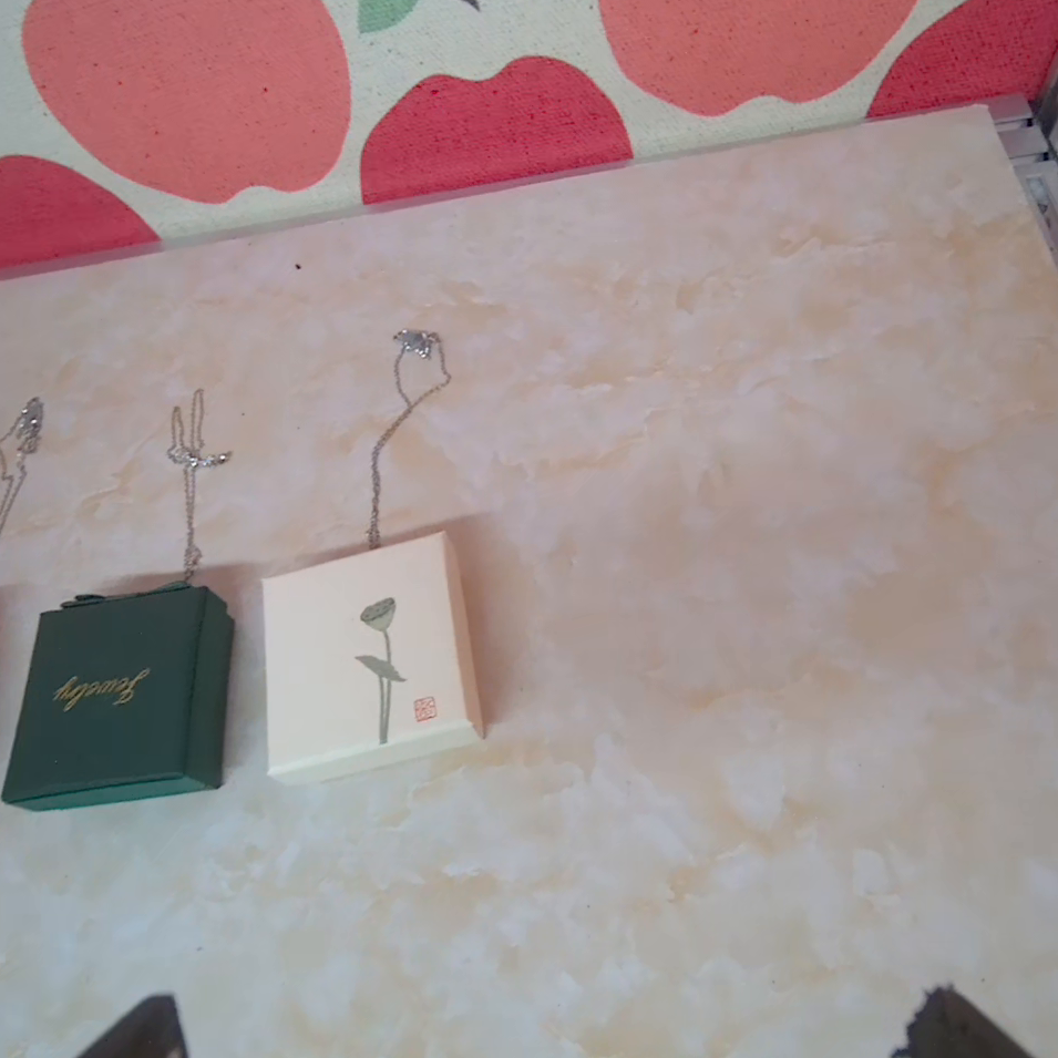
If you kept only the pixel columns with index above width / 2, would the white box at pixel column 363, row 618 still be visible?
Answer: no
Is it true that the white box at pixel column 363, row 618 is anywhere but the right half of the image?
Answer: yes
